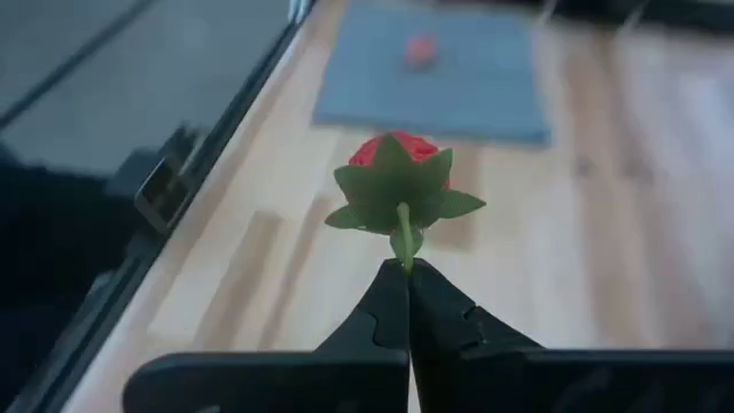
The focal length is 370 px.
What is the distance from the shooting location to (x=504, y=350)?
0.056m

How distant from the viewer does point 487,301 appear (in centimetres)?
26.7

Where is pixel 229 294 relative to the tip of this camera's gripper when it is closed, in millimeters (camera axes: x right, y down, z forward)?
(-108, 42, 152)

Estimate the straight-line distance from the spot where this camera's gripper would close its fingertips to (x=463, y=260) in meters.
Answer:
0.187

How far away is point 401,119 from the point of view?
368 millimetres

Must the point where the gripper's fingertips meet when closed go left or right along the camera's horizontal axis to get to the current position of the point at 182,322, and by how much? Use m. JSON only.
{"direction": "left", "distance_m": 0.135}

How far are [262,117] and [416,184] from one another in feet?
1.000

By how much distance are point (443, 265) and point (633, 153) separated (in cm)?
23.8

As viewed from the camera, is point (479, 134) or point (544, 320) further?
point (479, 134)

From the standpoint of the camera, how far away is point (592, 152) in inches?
14.11

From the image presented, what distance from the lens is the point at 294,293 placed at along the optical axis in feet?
0.866

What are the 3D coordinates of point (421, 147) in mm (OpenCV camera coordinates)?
(15, -17, 102)

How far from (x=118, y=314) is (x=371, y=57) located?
1.142 feet

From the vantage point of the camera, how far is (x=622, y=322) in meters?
0.262

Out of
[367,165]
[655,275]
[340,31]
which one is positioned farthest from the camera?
[340,31]

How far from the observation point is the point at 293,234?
0.291m

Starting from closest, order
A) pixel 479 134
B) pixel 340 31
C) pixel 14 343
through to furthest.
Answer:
pixel 14 343 < pixel 479 134 < pixel 340 31

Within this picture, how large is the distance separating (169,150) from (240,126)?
0.322 ft

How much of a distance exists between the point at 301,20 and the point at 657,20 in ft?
1.561

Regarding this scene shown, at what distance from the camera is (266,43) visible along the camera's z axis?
0.443 m

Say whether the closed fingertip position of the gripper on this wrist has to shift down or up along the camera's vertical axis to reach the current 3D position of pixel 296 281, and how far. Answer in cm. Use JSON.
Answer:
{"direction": "down", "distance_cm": 3.5}

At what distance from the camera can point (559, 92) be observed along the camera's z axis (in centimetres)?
41.1

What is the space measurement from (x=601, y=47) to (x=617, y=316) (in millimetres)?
366

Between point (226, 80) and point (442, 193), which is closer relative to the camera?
point (442, 193)

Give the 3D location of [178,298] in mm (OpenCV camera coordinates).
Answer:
(-132, 64, 258)

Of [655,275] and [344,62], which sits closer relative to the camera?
[655,275]

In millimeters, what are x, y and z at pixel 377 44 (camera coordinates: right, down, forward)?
(12, -196, 444)
